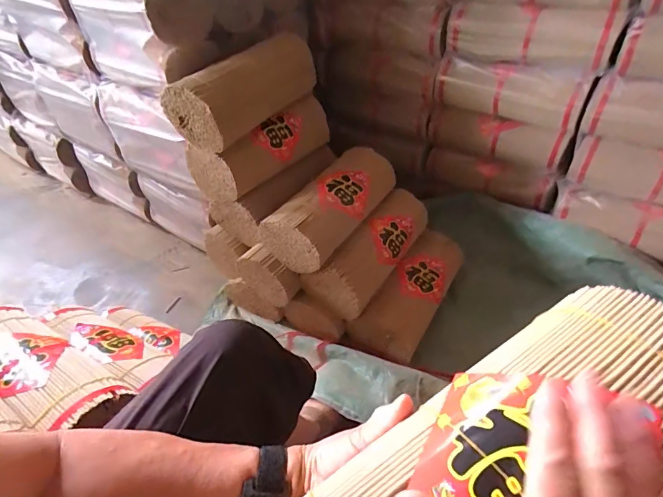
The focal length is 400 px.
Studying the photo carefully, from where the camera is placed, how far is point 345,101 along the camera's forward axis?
1.249 metres

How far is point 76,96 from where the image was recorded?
1.007 metres

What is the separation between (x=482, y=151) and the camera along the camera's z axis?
100.4 centimetres

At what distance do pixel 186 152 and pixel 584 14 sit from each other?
2.689 feet

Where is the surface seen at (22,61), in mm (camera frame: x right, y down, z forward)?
(-854, -516, 1111)

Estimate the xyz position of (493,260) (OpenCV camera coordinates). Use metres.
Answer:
(0.407, 0.030, 1.008)

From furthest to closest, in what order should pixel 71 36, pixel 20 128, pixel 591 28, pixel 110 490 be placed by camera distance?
1. pixel 20 128
2. pixel 71 36
3. pixel 591 28
4. pixel 110 490

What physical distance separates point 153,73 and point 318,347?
0.661 m

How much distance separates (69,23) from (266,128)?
0.507 metres

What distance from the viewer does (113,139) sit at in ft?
3.392

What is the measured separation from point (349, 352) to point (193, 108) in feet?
1.861

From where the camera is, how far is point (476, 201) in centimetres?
108.3

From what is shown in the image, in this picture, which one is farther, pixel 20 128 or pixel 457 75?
pixel 20 128

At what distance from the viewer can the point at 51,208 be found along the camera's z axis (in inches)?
55.92

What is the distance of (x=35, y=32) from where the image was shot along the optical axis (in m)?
0.994

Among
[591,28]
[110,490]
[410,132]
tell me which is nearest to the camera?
[110,490]

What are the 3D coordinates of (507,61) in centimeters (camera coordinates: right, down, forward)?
(38.0, -40.3, 86.7)

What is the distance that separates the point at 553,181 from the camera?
96.2 cm

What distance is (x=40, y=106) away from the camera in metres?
1.207

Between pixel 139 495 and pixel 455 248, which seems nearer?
pixel 139 495

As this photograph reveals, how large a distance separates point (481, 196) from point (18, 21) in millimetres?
1281

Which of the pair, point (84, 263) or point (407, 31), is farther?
point (84, 263)

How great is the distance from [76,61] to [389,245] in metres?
0.861
